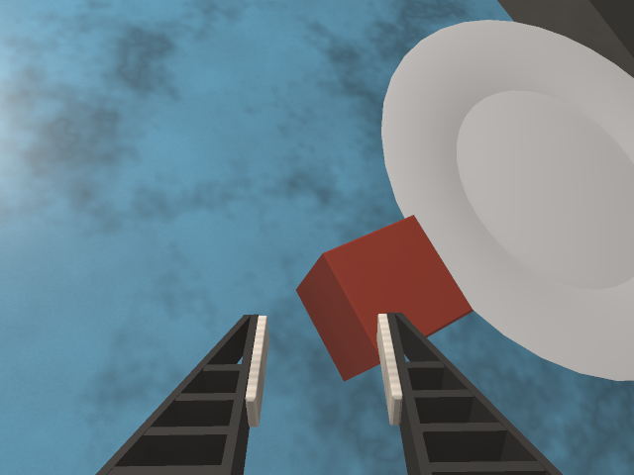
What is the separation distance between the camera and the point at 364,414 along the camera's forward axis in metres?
0.22

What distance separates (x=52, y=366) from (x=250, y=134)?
145 millimetres

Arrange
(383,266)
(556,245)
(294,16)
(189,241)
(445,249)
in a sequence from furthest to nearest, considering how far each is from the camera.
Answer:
(294,16) > (556,245) > (445,249) > (189,241) > (383,266)

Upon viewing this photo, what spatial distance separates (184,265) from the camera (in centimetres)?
22.7

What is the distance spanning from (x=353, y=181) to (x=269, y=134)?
5.2 cm

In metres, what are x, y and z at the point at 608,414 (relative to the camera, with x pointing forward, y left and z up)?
(0.256, -0.150, -0.091)

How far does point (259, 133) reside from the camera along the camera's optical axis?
269mm

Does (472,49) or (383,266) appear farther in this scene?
(472,49)

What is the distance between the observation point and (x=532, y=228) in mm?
289

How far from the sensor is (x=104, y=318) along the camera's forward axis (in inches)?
8.22

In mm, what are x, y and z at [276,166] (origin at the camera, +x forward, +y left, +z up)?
(263, 21, 37)

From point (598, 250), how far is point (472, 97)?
121 millimetres

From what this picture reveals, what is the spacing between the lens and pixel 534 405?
0.25 meters

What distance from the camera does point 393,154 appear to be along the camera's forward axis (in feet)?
0.89

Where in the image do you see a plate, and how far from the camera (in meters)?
[523, 184], 0.302 meters

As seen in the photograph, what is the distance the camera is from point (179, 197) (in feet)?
0.79

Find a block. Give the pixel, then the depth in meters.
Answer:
(375,287), 0.196 meters

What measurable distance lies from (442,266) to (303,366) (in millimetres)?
76

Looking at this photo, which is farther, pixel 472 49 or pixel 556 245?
pixel 472 49
